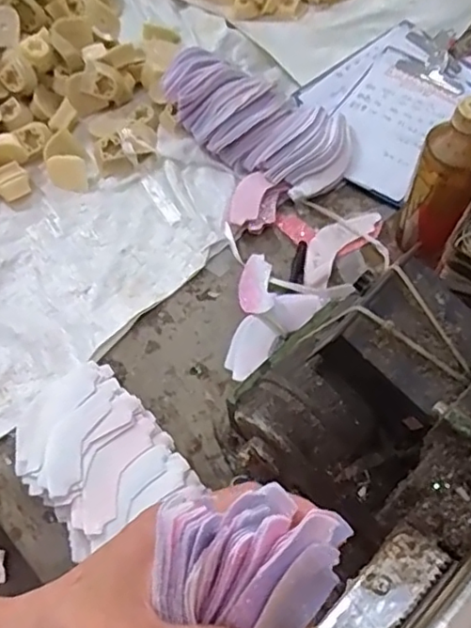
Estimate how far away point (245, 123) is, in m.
0.70
